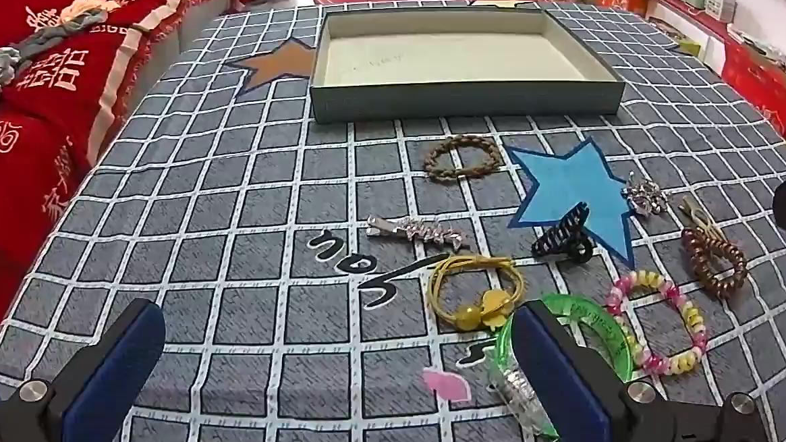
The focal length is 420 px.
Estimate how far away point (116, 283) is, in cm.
24.2
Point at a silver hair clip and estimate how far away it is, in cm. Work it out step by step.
Location: (408, 228)
Endpoints: (368, 222), (463, 239)
Apparent size = √((463 - 368)² + (239 - 222)²) = 97 px
Actual size ≈ 5.9 cm
Depth = focal length × actual size / apparent size = 420 × 5.9 / 97 = 25.5 cm
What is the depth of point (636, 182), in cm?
26.0
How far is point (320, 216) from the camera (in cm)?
27.2
